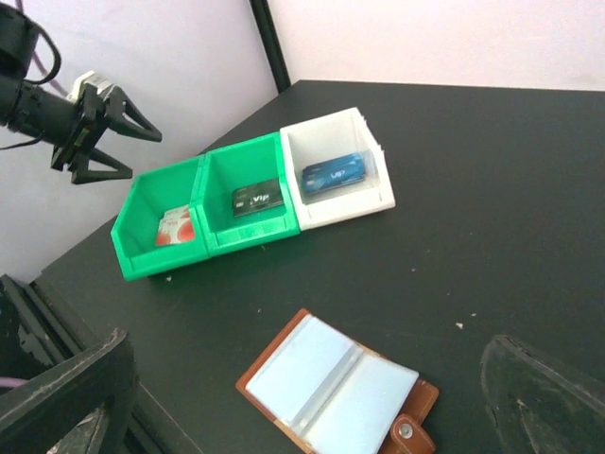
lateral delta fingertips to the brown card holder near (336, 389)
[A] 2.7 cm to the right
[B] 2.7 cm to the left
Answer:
[A] 2.7 cm to the right
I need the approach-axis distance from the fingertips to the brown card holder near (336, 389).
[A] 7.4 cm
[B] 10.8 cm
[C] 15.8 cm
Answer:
[C] 15.8 cm
